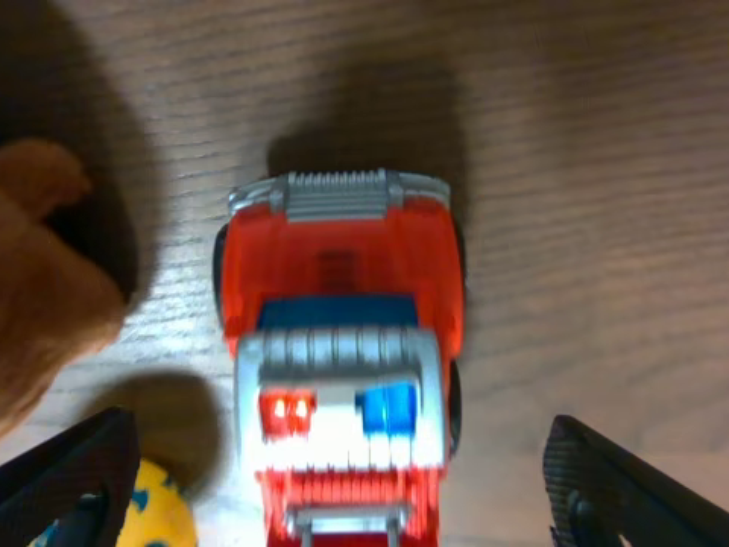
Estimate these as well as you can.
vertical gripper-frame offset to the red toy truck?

Moving 1.3 in up aligns it.

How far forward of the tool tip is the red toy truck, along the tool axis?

1.0 in forward.

